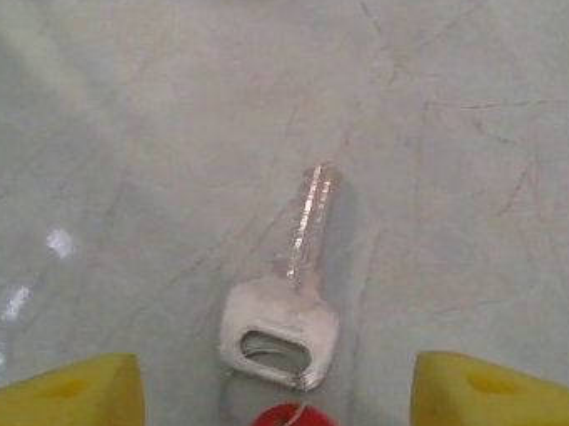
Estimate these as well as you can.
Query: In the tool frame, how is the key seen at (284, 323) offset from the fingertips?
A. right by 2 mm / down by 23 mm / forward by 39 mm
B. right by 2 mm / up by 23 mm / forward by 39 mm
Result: A.
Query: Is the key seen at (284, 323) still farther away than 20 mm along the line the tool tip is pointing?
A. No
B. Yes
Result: B.
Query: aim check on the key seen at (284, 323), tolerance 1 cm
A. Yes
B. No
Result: B.
